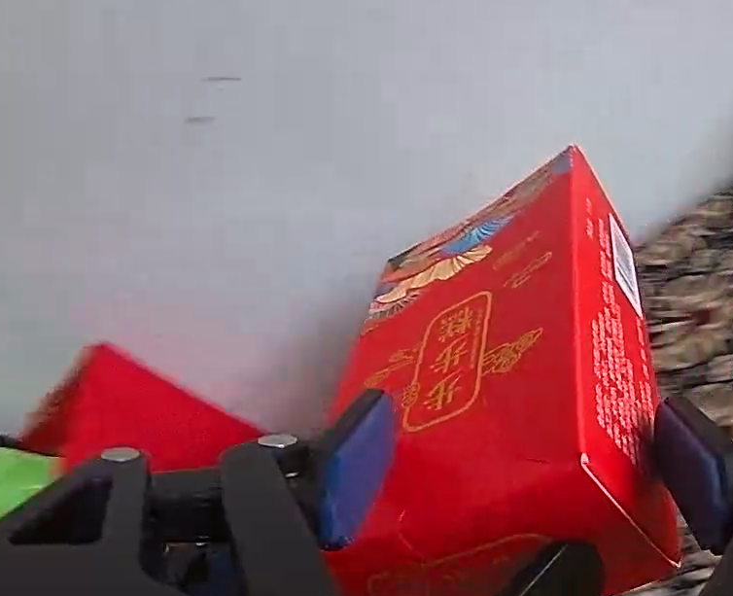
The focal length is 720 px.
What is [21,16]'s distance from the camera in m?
0.265

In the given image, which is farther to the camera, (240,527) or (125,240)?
(125,240)

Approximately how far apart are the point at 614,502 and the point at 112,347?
1.115 feet

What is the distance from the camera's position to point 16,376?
42.0 centimetres

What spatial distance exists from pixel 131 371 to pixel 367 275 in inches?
6.02

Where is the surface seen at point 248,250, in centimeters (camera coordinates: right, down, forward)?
(-5.6, -2.2, 33.9)

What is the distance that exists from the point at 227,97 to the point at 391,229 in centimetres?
9.4

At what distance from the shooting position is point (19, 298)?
375 millimetres

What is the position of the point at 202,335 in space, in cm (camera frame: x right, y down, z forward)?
(-8.8, 2.0, 38.0)

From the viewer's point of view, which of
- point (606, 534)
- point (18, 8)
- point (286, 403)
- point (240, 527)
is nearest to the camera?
point (240, 527)

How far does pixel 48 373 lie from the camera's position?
1.358 feet

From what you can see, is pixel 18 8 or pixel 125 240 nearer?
pixel 18 8

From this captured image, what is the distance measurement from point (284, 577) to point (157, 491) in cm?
2.8

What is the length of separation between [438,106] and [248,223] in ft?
0.343

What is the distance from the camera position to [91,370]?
38.2cm

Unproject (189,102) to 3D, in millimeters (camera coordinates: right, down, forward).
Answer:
(-77, -79, 289)

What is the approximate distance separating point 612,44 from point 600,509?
207mm

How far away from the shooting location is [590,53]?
0.258 m

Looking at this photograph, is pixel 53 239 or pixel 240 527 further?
pixel 53 239

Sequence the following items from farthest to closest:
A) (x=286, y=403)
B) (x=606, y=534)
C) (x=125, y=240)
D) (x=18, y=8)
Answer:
(x=286, y=403), (x=125, y=240), (x=18, y=8), (x=606, y=534)

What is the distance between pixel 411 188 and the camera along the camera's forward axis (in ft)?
1.013

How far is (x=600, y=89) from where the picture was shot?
269mm

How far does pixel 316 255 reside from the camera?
1.108 feet
